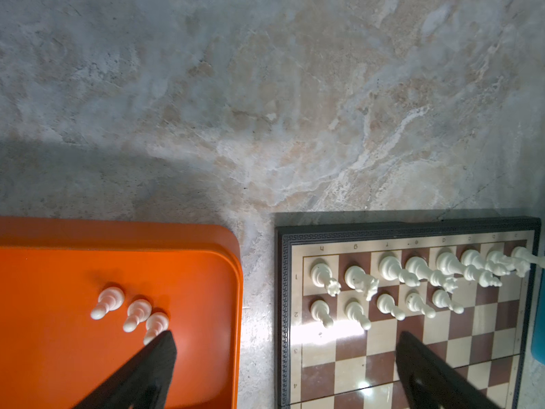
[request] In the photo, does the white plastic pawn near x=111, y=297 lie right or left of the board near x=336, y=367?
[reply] left
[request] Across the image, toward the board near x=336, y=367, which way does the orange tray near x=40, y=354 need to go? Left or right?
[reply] right
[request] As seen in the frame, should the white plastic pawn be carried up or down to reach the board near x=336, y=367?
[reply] down
